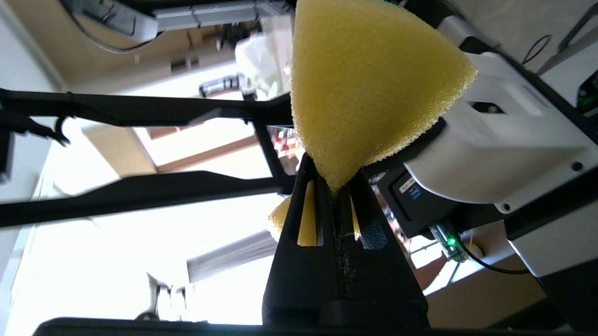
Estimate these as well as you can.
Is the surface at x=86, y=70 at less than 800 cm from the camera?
yes

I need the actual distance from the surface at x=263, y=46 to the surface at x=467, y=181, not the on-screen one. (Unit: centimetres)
172.4 cm

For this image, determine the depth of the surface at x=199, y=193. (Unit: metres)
0.178 m

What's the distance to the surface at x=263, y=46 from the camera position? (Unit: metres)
1.779 m

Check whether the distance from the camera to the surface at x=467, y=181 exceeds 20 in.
no

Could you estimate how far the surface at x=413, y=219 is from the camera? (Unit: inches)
19.3 in

